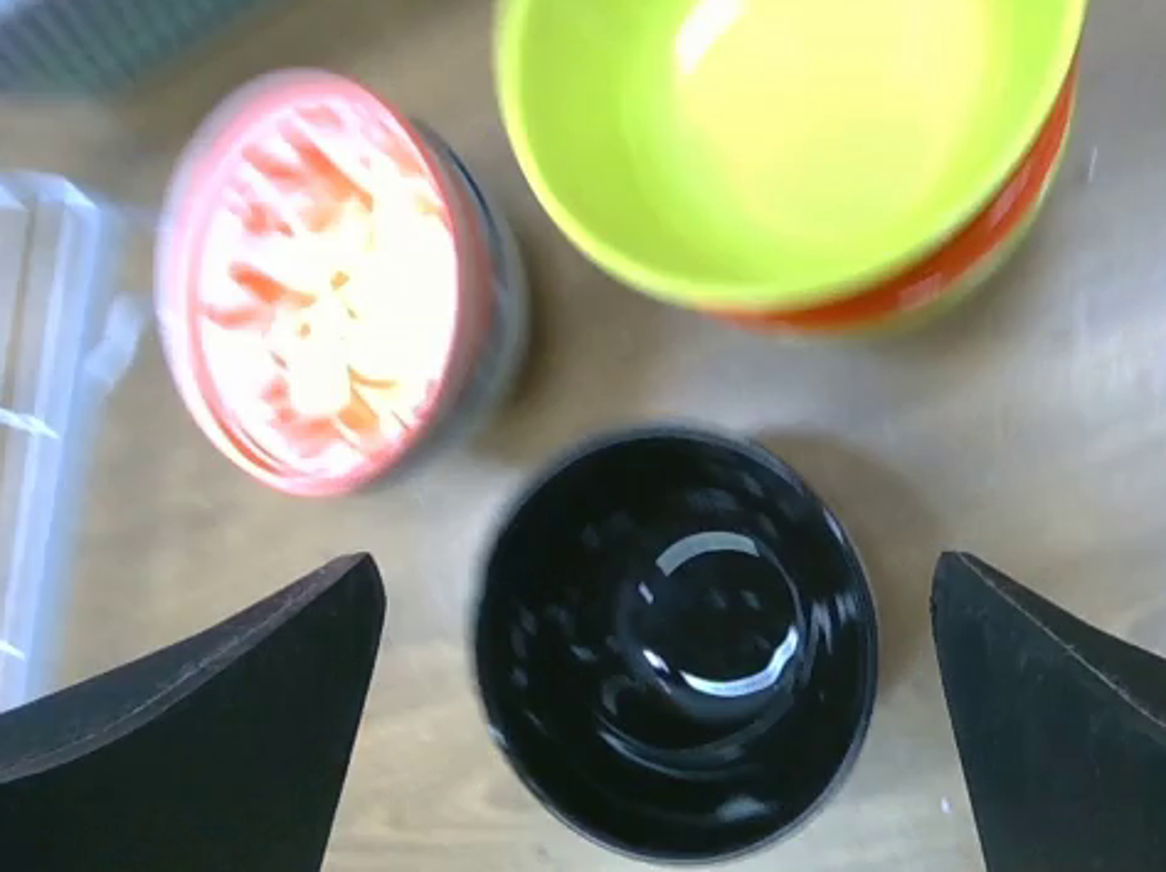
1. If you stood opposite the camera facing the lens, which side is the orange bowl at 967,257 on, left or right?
left
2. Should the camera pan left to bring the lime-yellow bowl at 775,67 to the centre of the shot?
no
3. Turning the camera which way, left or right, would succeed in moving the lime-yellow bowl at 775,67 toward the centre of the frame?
right
